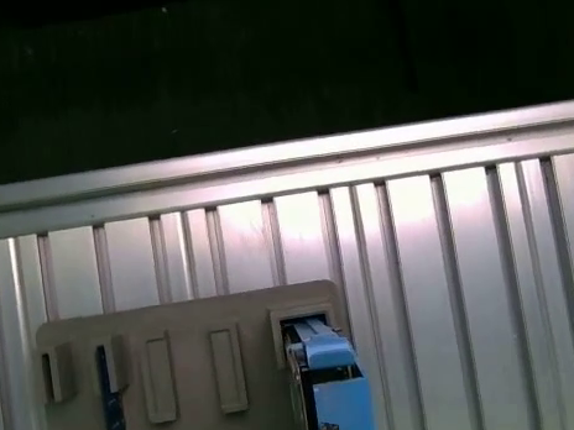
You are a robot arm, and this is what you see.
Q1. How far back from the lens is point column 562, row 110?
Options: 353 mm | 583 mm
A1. 353 mm

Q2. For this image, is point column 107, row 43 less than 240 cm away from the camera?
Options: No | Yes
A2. Yes

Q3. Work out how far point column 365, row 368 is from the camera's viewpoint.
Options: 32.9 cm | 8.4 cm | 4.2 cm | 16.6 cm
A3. 32.9 cm

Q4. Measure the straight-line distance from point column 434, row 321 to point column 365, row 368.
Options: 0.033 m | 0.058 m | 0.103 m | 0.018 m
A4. 0.058 m

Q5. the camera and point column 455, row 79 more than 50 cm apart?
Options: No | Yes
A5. Yes

